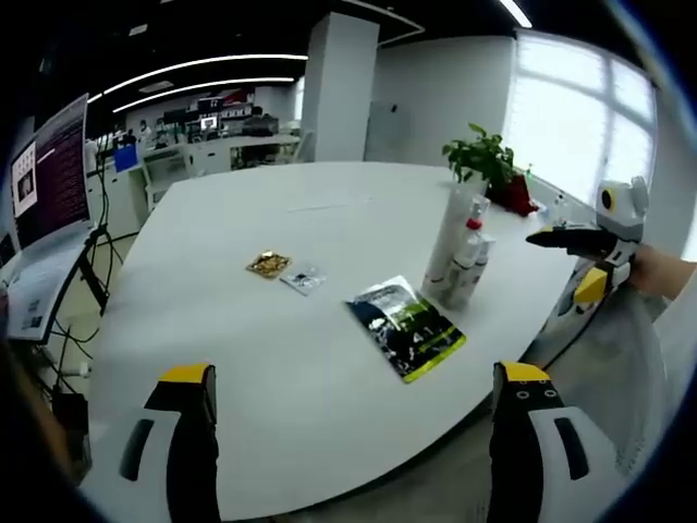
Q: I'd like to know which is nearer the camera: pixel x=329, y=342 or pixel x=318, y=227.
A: Pixel x=329, y=342.
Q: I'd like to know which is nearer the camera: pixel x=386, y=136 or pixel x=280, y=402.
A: Pixel x=280, y=402.
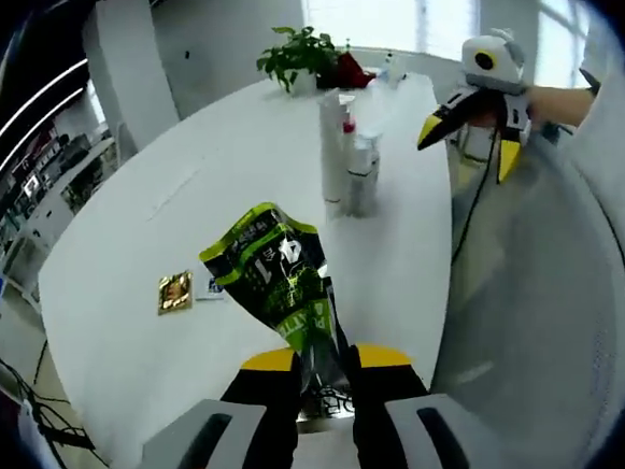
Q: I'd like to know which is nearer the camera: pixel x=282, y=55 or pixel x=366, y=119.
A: Pixel x=366, y=119.
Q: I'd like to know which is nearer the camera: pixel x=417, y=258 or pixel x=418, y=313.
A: Pixel x=418, y=313.
